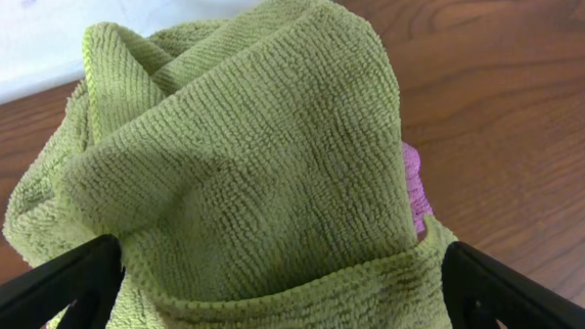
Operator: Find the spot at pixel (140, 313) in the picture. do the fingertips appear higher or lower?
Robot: The fingertips are higher in the picture.
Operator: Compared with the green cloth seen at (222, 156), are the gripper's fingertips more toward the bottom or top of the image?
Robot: The gripper's fingertips are nearer the bottom of the image than the green cloth seen at (222, 156).
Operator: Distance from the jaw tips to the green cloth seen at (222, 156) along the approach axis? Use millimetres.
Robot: 9 millimetres from the fingertips.
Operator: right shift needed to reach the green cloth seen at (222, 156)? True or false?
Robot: false
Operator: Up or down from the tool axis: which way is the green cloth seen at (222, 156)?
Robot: It's up.
